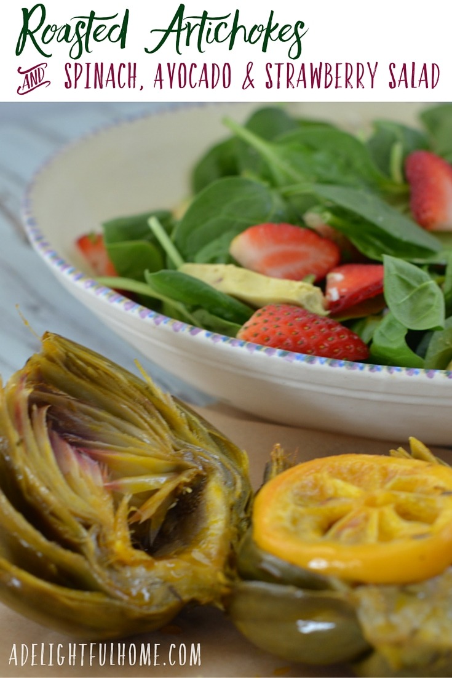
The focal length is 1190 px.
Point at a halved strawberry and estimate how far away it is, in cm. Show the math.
Pixel: (302, 333)
Endpoints: (246, 321), (367, 348)
Size in the image = sqrt((367 - 246)^2 + (348 - 321)^2) = 124 px
Real size: about 3.5 cm
Depth = focal length * real size / size in the image = 1190 * 3.5 / 124 = 33.6 cm
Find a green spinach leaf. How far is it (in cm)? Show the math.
Pixel: (226, 213)
Endpoints: (173, 238), (275, 192)
Size in the image = sqrt((275 - 173)^2 + (238 - 192)^2) = 112 px
Real size: about 3.7 cm
Depth = focal length * real size / size in the image = 1190 * 3.7 / 112 = 39.3 cm
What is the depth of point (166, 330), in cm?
33.5
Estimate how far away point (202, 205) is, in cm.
39.8
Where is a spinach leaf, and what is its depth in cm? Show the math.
Pixel: (317, 157)
Endpoints: (226, 123), (398, 187)
Size in the image = sqrt((398 - 226)^2 + (187 - 123)^2) = 184 px
Real size: about 6.6 cm
Depth = focal length * real size / size in the image = 1190 * 6.6 / 184 = 42.7 cm
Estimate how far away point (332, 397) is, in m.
0.32
